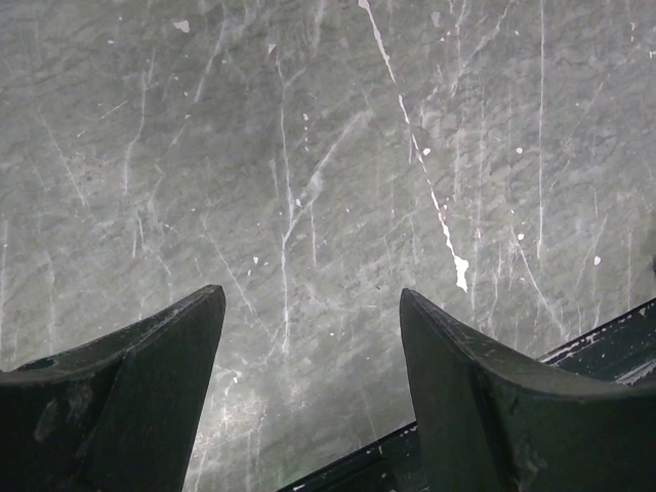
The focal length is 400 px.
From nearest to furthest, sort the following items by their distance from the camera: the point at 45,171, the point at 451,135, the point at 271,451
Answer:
the point at 45,171, the point at 271,451, the point at 451,135

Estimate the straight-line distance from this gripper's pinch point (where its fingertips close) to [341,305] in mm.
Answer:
245

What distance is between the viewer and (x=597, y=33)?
1.528 feet

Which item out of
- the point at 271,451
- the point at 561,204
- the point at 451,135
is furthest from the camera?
the point at 561,204

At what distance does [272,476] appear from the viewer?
14.74 inches

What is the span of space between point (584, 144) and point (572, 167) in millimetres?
34

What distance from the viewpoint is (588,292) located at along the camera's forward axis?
45.7cm

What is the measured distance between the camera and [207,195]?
364 millimetres

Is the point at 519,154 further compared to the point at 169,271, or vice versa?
the point at 519,154

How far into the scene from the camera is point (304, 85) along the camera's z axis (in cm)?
38.5

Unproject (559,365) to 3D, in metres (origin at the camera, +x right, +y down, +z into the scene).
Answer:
(0.261, 0.131, 0.447)

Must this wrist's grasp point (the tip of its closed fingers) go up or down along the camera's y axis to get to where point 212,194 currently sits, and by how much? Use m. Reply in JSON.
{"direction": "up", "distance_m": 0.068}

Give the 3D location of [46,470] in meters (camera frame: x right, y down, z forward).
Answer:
(-0.046, 0.036, 0.065)

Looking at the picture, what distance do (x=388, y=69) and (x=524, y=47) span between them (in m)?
0.17

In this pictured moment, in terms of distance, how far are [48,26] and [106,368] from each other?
38.5 cm

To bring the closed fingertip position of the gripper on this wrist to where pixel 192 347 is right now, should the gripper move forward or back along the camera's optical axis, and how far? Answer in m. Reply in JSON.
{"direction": "back", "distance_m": 0.028}

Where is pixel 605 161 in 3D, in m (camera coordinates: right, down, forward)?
(0.326, -0.103, 0.465)

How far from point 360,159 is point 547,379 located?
34.8 cm

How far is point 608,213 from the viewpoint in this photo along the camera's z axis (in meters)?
0.47

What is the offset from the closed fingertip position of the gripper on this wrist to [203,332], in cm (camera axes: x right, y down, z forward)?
(-4.1, 0.8, -1.9)

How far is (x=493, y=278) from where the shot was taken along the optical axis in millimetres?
429

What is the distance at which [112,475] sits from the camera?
8.0 centimetres

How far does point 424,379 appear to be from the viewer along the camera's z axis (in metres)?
0.11

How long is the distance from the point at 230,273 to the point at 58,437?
307mm

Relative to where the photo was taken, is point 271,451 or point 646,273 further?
point 646,273

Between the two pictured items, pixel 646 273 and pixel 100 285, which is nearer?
pixel 100 285

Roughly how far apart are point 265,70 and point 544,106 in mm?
311
